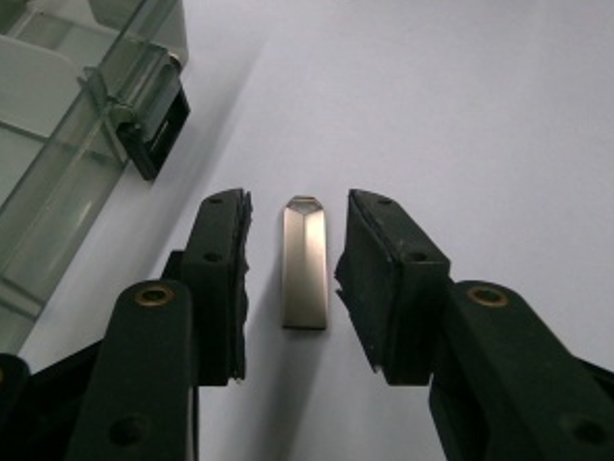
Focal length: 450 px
- width of the metal USB stick seen at (305, 262): 1.3 centimeters
- the metal USB stick seen at (305, 262) length estimate: 3.9 centimeters
- depth reading for the metal USB stick seen at (305, 262): 12.9 centimeters
